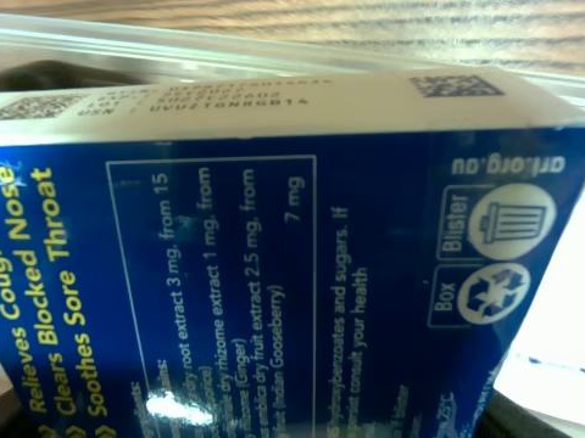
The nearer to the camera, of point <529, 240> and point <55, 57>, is point <529, 240>.
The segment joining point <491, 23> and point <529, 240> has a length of 16.7 cm.
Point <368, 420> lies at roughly 6.1 cm from the camera.
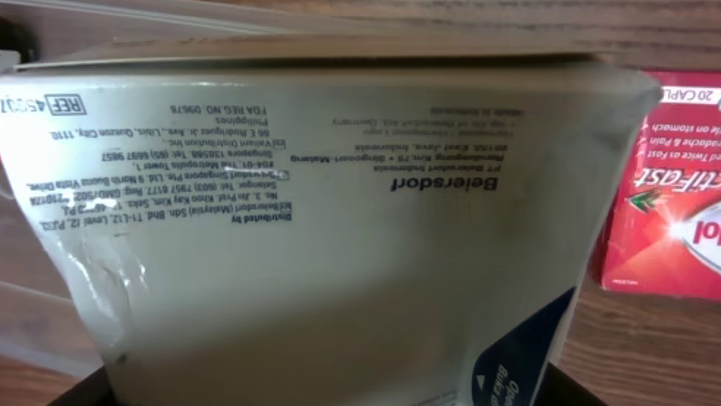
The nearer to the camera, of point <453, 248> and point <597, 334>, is point <453, 248>.
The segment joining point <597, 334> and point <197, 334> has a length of 22.2 cm.
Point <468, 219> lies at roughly 6.7 cm from the camera.
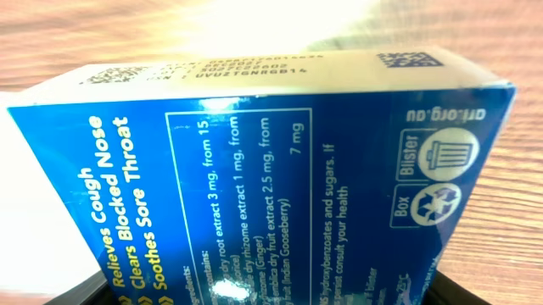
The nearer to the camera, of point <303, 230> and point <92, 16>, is point <303, 230>.
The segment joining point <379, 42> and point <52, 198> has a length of 35.5 cm.
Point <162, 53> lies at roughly 22.9 cm from the camera.
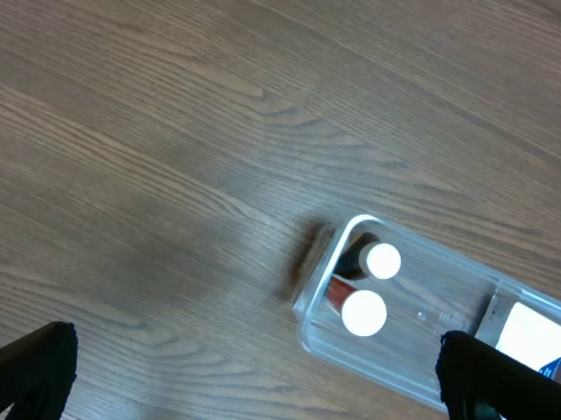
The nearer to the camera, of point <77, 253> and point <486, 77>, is point <77, 253>.
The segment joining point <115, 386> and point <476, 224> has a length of 44.5 cm.
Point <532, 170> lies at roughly 47.7 cm from the camera.
